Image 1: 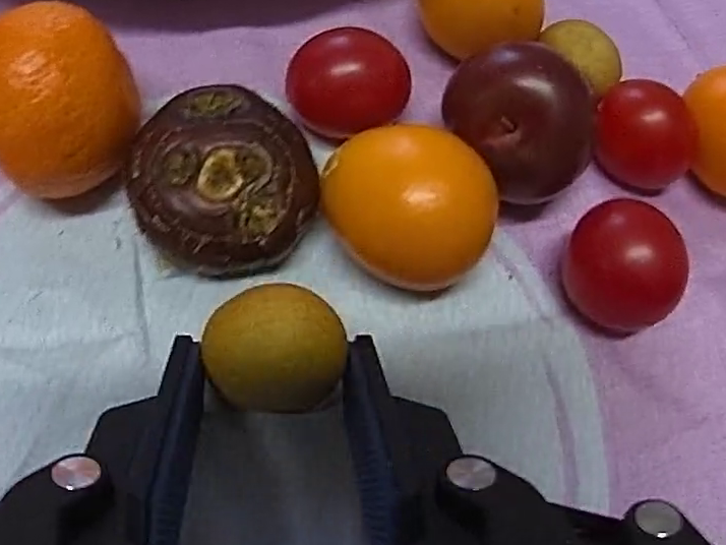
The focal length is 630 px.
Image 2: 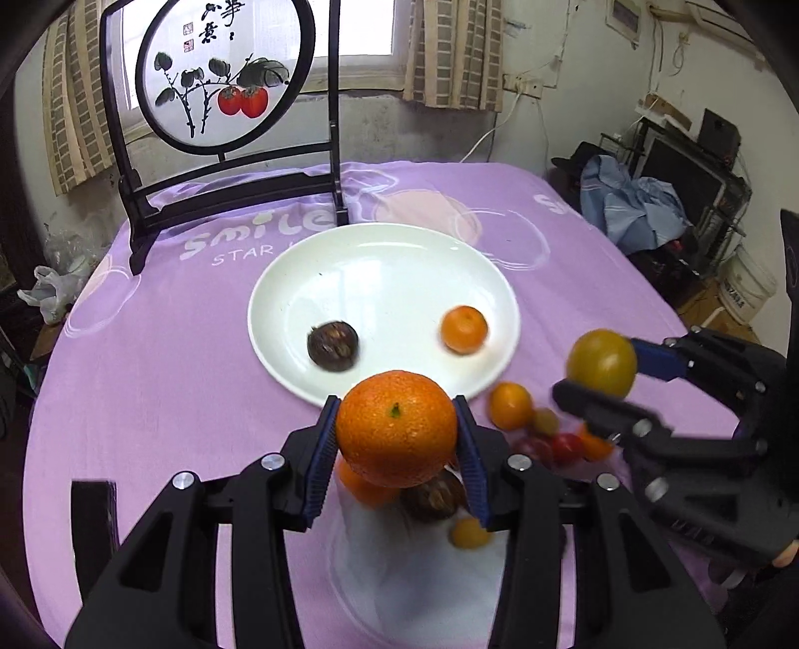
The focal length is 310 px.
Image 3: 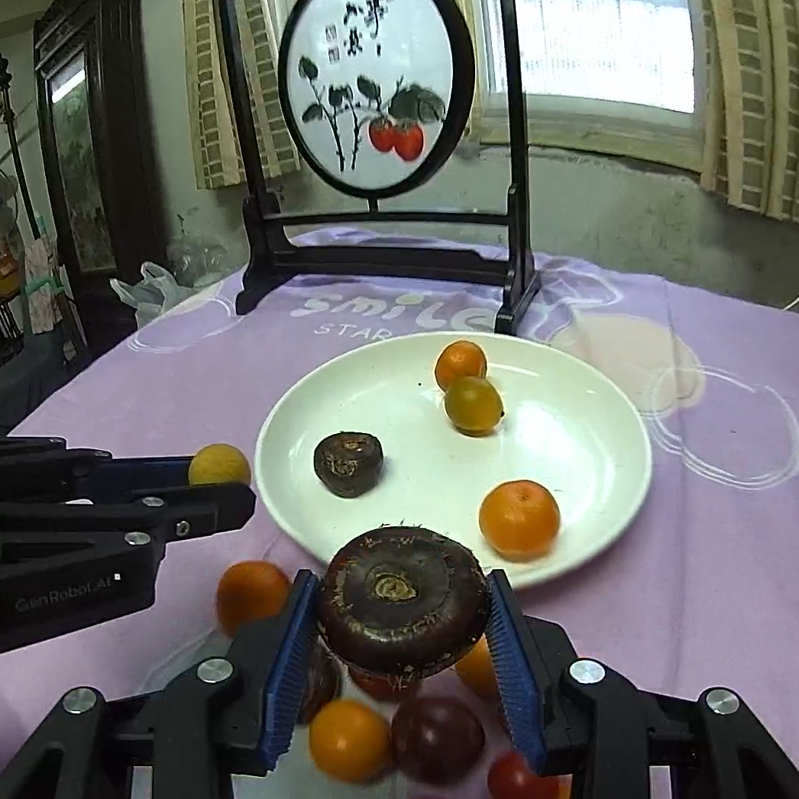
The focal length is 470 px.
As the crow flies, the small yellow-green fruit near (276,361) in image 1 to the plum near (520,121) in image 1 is 7.3 cm.
